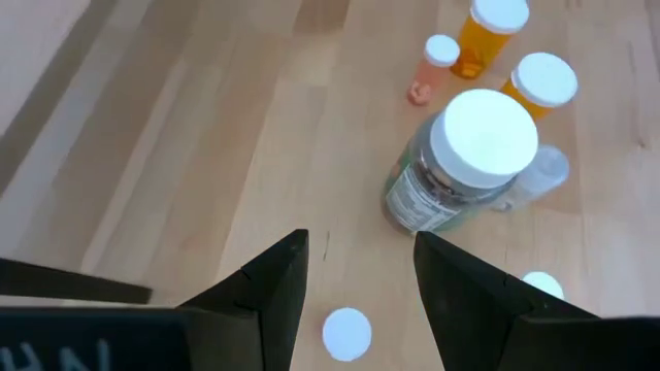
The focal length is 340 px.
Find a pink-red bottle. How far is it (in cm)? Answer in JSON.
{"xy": [440, 49], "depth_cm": 24.9}
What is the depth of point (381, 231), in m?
0.261
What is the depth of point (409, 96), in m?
0.300
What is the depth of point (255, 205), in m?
0.259
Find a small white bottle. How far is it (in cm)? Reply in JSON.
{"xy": [543, 175], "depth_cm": 22.3}
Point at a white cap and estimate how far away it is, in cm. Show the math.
Pixel: (485, 137)
Edges: (443, 170), (521, 106)
Size in pixels = √((521 − 443)² + (170 − 106)²) = 101 px
Actual size ≈ 5.3 cm
Distance = focal length × actual size / size in pixels = 340 × 5.3 / 101 = 17.8 cm
